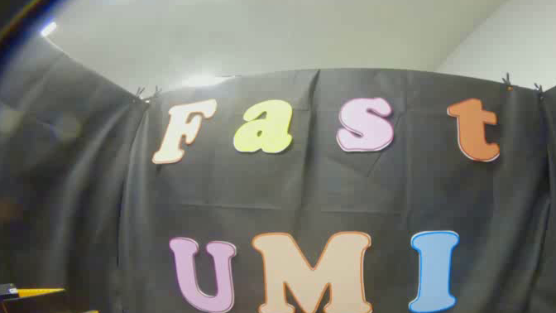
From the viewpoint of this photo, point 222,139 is 38 inches away.
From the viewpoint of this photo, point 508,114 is 30 inches away.
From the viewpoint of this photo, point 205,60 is 91 inches away.
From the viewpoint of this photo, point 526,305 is 19 inches away.
